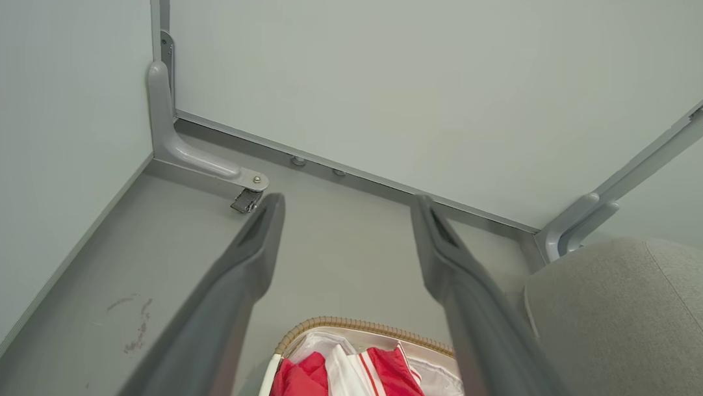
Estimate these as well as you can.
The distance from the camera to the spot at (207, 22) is 20 in.
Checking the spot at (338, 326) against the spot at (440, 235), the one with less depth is the spot at (440, 235).
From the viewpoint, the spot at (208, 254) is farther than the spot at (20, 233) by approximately 10 in.
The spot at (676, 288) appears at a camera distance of 17 in.
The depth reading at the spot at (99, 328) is 17 in.
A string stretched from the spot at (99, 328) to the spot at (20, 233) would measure 8 in.
